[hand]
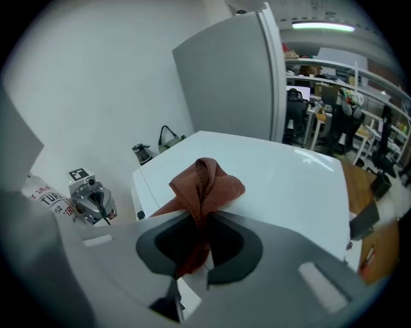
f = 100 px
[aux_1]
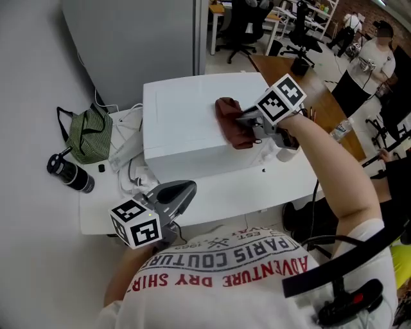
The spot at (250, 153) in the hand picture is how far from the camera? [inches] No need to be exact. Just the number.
8

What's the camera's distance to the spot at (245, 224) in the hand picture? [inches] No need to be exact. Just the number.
3

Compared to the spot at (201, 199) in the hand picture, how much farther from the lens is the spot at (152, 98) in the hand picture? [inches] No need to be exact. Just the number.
17

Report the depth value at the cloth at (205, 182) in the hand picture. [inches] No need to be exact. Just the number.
4

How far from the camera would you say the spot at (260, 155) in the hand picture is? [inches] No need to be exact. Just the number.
7

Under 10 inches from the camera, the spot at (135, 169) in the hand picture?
No.

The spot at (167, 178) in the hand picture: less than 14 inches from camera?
Yes.

